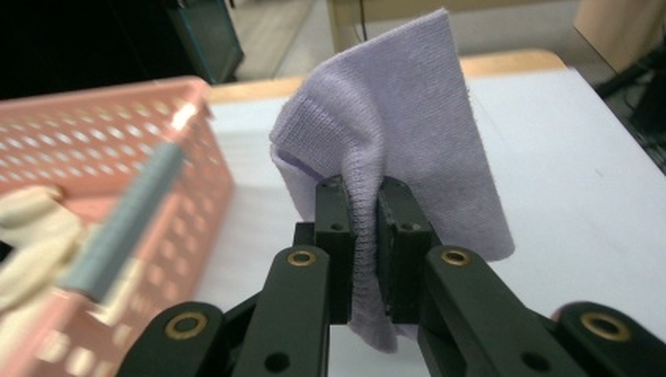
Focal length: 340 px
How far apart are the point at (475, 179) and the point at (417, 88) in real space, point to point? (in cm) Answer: 3.2 cm.
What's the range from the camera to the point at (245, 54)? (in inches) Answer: 84.0 in.
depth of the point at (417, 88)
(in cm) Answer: 9.1 cm.
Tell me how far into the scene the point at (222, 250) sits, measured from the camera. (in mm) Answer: 217 mm.
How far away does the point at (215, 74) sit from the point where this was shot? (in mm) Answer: 1602 mm.
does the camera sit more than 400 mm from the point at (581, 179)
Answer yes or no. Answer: No.
